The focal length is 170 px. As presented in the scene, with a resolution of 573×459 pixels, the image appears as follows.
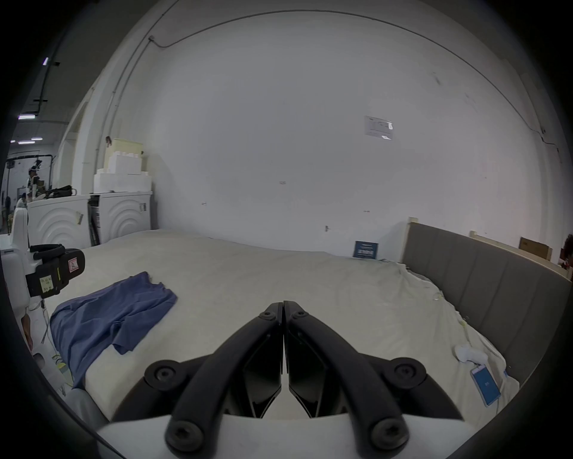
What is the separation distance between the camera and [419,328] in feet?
1.215

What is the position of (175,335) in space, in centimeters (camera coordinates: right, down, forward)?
(-28.2, 26.7, 31.6)

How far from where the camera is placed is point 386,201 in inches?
41.67

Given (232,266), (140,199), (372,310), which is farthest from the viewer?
(140,199)

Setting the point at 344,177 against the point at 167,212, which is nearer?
the point at 344,177

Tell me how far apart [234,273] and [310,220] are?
65.8cm

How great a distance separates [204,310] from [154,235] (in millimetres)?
982

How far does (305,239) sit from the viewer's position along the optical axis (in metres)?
1.194

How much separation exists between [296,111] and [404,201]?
1025 millimetres

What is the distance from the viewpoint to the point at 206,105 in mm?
1132

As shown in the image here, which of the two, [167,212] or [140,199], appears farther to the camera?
[167,212]

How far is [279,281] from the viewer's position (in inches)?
27.09

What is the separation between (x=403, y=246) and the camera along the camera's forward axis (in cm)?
105.3

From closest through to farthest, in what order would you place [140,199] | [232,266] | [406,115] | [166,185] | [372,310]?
1. [372,310]
2. [232,266]
3. [406,115]
4. [140,199]
5. [166,185]

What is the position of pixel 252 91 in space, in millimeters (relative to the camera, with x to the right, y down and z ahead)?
(-281, -1124, 1061)

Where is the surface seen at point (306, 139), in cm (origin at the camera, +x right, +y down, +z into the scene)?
(13.8, -63.7, 108.0)

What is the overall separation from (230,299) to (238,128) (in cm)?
120.7

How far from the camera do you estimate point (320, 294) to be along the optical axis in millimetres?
614

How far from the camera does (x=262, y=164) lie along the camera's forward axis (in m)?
1.157

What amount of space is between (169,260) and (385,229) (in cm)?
135.8

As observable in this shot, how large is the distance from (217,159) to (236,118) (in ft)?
1.203

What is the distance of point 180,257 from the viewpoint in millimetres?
772
